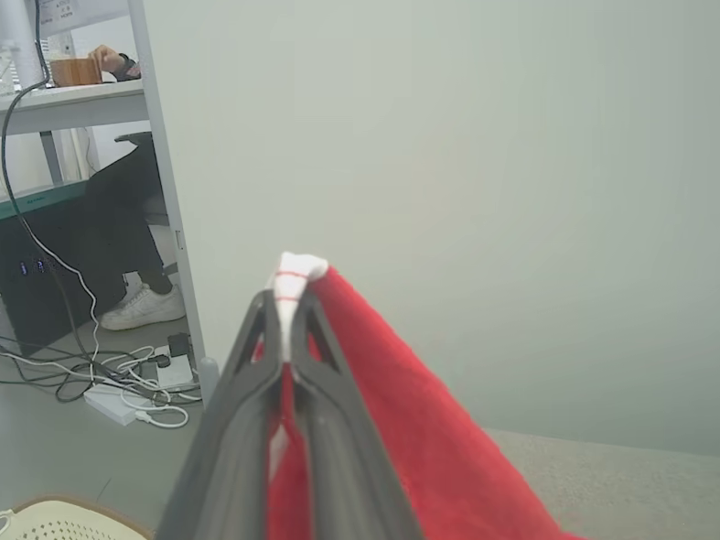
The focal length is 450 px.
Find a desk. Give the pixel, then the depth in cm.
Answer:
(75, 113), 78.1 cm

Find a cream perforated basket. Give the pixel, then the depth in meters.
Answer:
[48,539], 0.627 meters

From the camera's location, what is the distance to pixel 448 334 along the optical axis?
2.407 ft

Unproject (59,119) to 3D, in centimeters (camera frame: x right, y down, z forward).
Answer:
(-58.0, -29.4, 79.6)

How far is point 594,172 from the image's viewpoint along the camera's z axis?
0.619 metres

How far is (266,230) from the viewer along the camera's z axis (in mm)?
729

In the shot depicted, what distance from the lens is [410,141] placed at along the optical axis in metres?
0.646

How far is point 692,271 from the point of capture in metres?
0.634

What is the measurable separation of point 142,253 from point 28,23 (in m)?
0.762

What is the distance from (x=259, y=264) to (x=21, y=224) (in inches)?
38.37

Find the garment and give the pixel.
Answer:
(403, 433)

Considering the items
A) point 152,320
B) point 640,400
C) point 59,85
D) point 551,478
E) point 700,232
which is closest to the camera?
point 551,478

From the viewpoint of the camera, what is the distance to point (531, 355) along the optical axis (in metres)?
0.717

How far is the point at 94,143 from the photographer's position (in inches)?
68.84

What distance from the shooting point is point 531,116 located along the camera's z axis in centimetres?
61.0

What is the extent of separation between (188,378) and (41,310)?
0.610m

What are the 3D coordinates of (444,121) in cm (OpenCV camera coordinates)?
(11.4, -20.2, 63.0)

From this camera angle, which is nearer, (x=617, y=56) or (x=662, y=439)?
(x=617, y=56)

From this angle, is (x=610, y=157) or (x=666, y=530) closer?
(x=666, y=530)

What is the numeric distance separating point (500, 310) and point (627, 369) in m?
0.193
